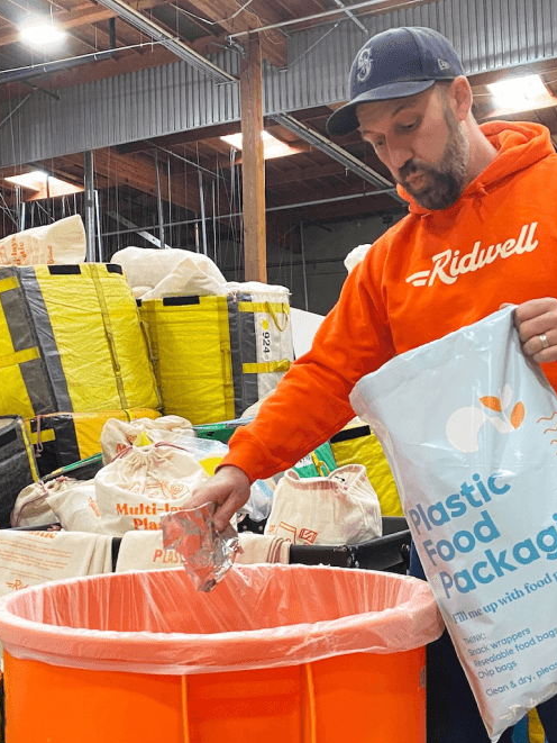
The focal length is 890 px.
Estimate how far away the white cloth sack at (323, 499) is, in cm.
222.1
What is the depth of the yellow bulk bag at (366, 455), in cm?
336.5
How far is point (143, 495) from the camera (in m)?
2.44
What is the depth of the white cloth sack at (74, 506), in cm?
251.2
